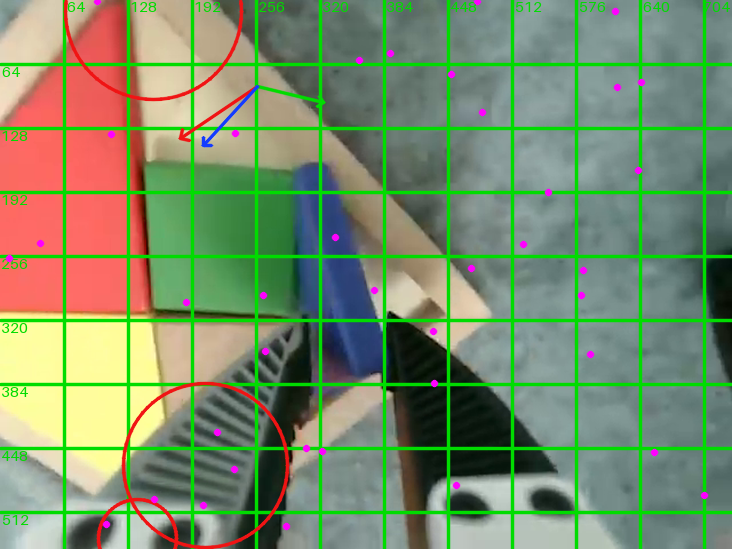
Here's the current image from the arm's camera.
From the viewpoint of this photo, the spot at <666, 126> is 0.120 m away.
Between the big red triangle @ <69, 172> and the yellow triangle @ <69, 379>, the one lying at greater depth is the yellow triangle.
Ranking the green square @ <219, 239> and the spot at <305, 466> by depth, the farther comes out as the spot at <305, 466>.
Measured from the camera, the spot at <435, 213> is 0.129 m away.
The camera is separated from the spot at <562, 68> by 0.115 m.
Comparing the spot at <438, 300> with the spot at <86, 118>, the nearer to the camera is the spot at <86, 118>.
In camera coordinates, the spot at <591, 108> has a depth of 0.118 m.
